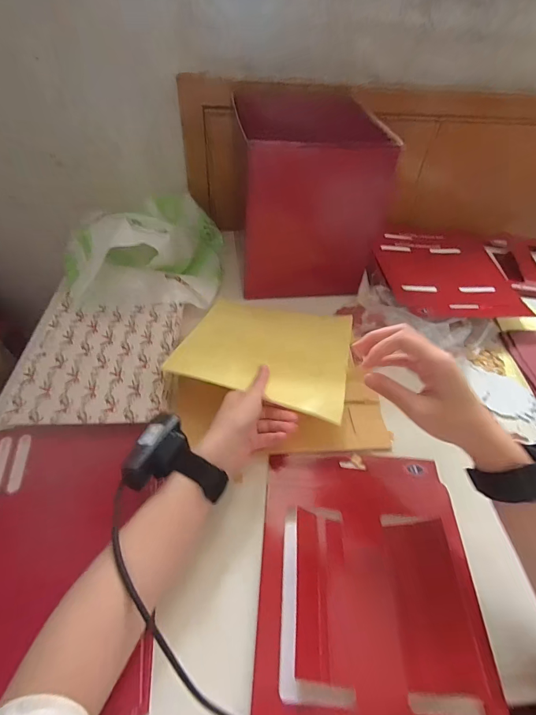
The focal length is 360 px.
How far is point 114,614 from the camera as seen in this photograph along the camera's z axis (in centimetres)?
25.5

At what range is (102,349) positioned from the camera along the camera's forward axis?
1.570 ft

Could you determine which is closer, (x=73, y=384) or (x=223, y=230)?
(x=73, y=384)

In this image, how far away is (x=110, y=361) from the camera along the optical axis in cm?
46.5

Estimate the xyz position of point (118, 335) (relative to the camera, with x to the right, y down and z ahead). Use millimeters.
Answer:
(-207, -30, 496)

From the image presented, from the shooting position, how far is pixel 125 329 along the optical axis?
506mm

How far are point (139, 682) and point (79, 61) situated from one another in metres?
0.790

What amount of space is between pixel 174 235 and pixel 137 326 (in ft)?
0.520

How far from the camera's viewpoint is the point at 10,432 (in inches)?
16.16

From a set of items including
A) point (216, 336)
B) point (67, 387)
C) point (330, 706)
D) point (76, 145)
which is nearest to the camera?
point (330, 706)

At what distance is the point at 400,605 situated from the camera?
31.1cm

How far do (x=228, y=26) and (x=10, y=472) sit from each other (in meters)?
0.678

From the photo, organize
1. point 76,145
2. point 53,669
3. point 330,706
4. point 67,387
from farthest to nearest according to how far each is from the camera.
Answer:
point 76,145 → point 67,387 → point 330,706 → point 53,669

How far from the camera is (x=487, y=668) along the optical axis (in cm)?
28.9

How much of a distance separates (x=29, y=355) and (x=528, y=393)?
67.3cm

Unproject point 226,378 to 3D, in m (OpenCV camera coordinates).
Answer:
(-0.052, 0.026, 0.457)

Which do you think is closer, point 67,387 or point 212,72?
point 67,387

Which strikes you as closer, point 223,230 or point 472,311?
point 472,311

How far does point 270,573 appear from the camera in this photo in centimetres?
32.9

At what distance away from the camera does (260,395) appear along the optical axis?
388 millimetres

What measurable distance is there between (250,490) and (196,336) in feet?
0.697

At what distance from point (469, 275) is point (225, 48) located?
21.37 inches

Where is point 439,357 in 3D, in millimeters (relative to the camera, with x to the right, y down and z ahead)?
(138, 0, 290)
